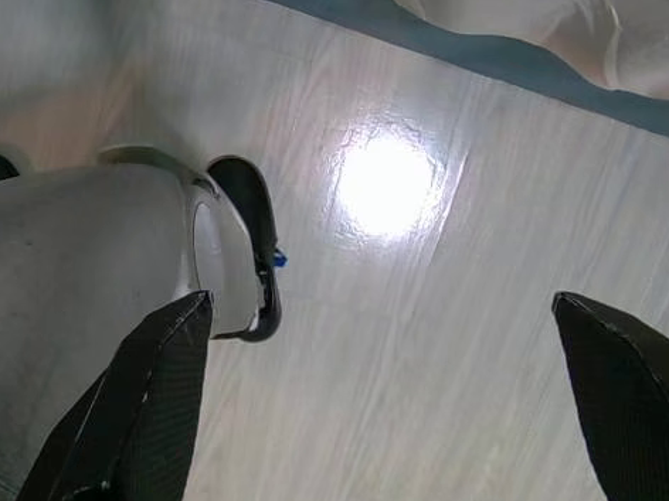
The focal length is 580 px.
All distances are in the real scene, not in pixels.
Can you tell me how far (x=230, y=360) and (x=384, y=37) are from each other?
37.4 centimetres

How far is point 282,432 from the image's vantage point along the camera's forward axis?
64.9cm

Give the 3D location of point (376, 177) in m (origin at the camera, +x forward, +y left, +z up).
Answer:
(0.594, -0.043, 0.077)

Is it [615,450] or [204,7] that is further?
[204,7]

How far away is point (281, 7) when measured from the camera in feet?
1.811

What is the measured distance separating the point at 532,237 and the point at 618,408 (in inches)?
21.96

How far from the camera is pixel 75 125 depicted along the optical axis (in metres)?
0.558

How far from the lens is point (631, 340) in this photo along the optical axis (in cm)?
8.7

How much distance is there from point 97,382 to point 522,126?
0.580 m

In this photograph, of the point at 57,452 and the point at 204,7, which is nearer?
the point at 57,452

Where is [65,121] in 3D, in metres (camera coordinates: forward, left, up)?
(0.556, 0.265, 0.128)

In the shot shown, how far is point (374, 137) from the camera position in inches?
23.03

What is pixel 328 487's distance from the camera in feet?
2.190

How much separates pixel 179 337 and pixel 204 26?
20.60 inches

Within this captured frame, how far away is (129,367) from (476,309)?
1.915 feet

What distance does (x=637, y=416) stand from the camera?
0.084 m

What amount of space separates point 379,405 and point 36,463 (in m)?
0.605

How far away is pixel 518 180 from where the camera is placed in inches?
23.85

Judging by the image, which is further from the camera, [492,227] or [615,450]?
[492,227]

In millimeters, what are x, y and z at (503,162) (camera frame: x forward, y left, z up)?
(601, -179, 94)

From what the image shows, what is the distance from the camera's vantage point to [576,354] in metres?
0.106
